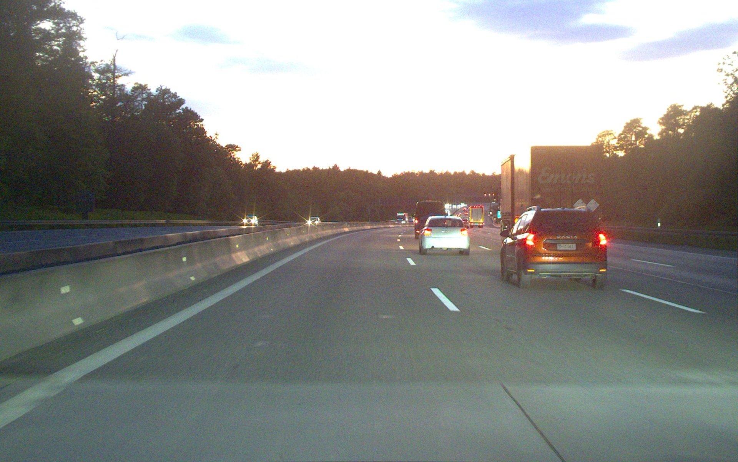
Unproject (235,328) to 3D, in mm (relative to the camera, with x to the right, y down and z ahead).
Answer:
(-1762, 1364, 17693)

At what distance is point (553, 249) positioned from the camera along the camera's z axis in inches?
970

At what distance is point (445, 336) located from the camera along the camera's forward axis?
16.7 m

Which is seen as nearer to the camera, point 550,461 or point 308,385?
point 550,461

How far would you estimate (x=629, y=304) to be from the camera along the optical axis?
76.3 ft

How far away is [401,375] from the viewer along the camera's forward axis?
40.9 feet

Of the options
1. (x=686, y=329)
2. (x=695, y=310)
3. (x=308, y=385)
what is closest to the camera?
(x=308, y=385)

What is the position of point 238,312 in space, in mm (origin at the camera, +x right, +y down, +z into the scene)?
(-1986, 1317, 20356)

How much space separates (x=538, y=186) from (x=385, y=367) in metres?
35.8

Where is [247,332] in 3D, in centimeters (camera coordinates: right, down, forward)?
(-154, 136, 1698)

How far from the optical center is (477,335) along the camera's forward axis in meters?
16.9

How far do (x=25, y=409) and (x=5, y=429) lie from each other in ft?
3.02

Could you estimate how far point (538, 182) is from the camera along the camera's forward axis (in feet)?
162

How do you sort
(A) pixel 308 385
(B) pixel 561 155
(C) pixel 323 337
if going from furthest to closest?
(B) pixel 561 155
(C) pixel 323 337
(A) pixel 308 385

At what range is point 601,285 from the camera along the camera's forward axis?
25078 mm

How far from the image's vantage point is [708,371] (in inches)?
520

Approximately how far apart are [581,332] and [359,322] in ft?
10.6

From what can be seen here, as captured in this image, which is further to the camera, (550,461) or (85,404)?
(85,404)

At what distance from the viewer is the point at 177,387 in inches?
456

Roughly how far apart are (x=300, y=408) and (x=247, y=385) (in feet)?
4.25

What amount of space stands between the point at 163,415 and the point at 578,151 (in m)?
37.3

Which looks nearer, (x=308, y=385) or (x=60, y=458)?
(x=60, y=458)

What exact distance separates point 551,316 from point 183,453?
12195mm
